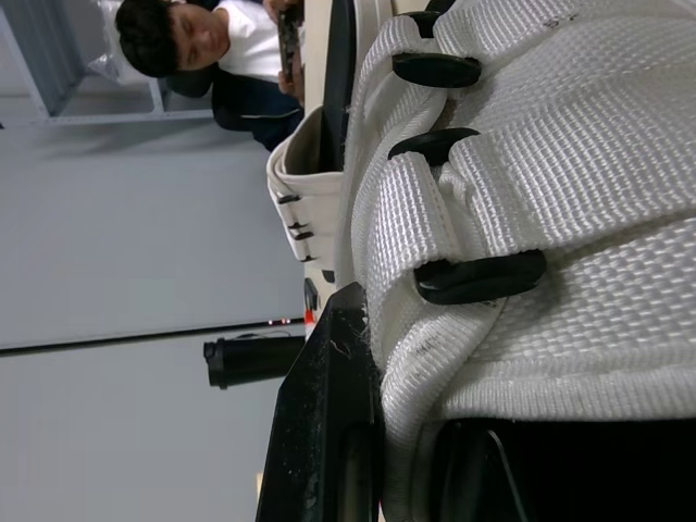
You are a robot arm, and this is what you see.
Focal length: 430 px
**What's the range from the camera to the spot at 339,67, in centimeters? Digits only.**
28.8

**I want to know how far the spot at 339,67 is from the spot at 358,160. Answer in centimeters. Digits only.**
22.0

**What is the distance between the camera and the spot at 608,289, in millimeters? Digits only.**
53

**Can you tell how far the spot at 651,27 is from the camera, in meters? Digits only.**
0.063

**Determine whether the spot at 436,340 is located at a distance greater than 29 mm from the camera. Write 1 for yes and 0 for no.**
1

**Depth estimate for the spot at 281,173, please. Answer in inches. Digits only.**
13.0

